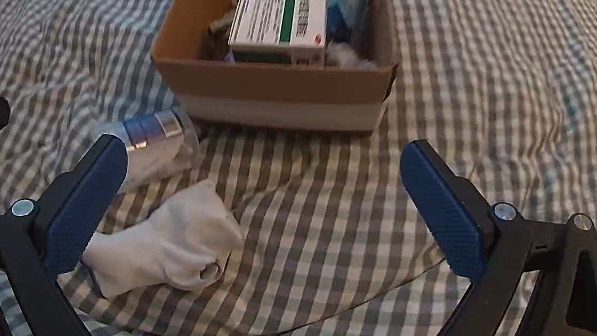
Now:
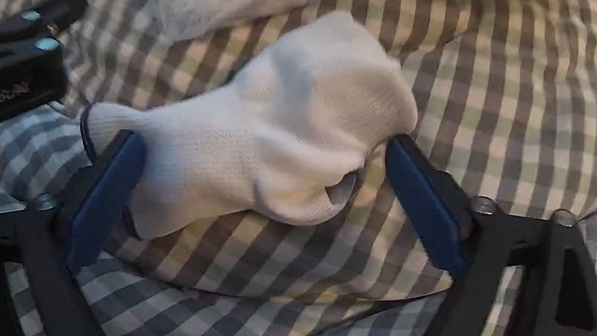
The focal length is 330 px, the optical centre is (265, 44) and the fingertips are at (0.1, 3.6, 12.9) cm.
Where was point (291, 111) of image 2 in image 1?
[177, 236]
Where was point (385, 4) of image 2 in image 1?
[240, 165]
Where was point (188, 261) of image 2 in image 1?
[133, 314]
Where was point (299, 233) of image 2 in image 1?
[192, 295]
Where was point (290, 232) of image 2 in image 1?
[186, 294]
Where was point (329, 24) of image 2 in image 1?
[198, 190]
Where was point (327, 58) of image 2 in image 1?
[194, 211]
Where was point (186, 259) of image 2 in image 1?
[132, 313]
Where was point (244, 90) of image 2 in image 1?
[155, 224]
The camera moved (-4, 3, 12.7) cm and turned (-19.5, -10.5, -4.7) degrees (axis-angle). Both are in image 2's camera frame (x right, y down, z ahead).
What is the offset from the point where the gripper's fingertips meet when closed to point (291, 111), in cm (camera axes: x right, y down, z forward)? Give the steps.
In image 1: (177, 236)
Lens distortion: too large to triangulate
Depth by eye: about 11.0 cm
Right of the camera = (x - centre x) * depth / focal length = (291 - 265) * 11.0 / 330 = 0.9 cm
Down from the camera = (y - centre y) * depth / focal length = (111 - 44) * 11.0 / 330 = 2.2 cm
From the fingertips = (right, down, depth) - fingertips = (0.9, 2.2, 11.0) - (0.1, 3.6, 12.9) = (0.8, -1.4, -1.9) cm
Would closing now pinch that exact spot? no
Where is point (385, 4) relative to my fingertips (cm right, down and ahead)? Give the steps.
In image 1: (240, 165)
Lens distortion: too large to triangulate
Depth by eye: about 17.9 cm
Right of the camera: about 6.9 cm
Down from the camera: about -2.3 cm
From the fingertips = (right, down, depth) - fingertips = (6.9, -2.3, 17.9) - (0.1, 3.6, 12.9) = (6.8, -5.9, 5.0) cm
Would closing now pinch that exact spot? no
